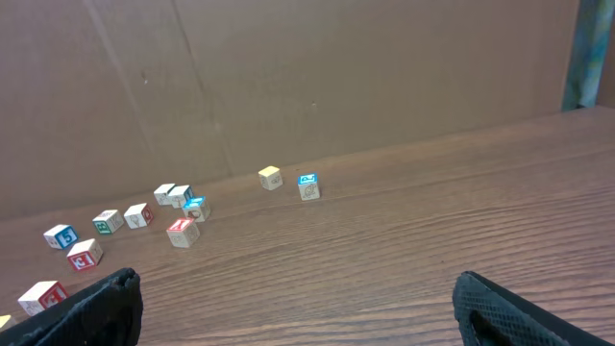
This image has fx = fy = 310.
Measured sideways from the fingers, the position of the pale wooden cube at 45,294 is 317 millimeters left.
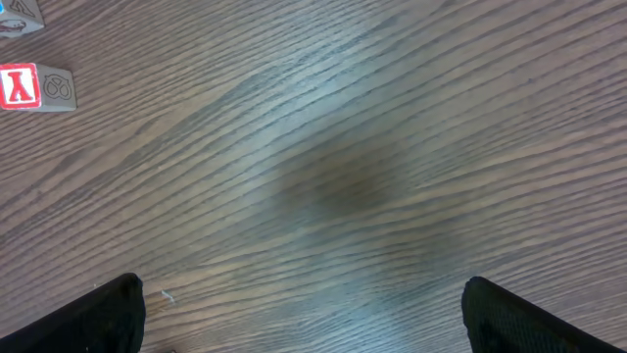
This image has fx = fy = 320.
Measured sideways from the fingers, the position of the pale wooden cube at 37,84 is 187 millimeters left.
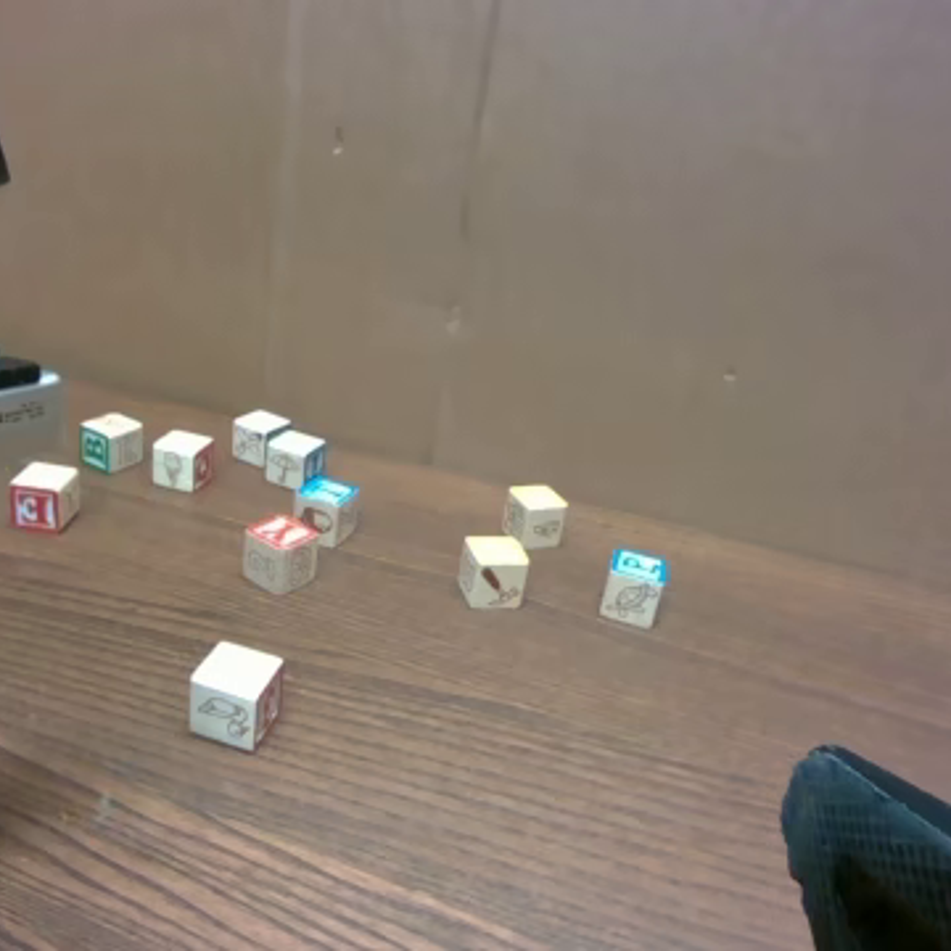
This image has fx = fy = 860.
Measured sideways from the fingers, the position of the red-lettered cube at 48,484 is 193 millimeters left.
